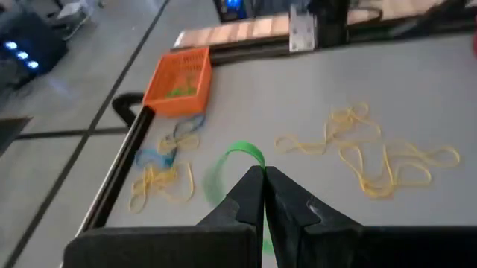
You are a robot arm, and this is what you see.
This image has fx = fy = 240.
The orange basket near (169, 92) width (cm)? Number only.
12
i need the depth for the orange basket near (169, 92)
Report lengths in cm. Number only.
52
